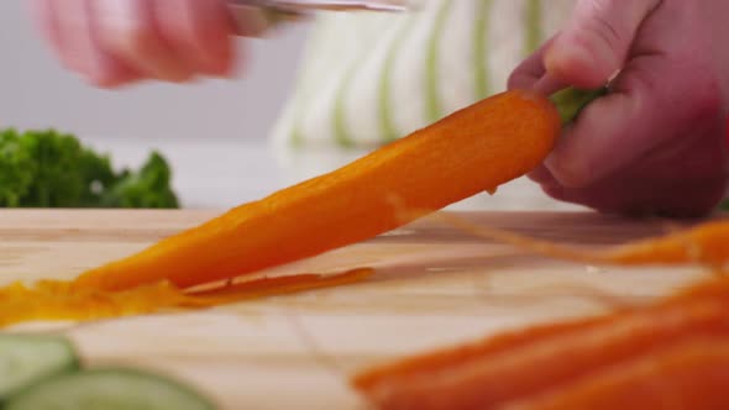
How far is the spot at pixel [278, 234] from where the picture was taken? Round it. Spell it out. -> forty-eight centimetres
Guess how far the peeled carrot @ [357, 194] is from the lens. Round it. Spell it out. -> forty-nine centimetres
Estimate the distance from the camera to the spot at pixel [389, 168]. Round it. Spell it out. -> forty-nine centimetres
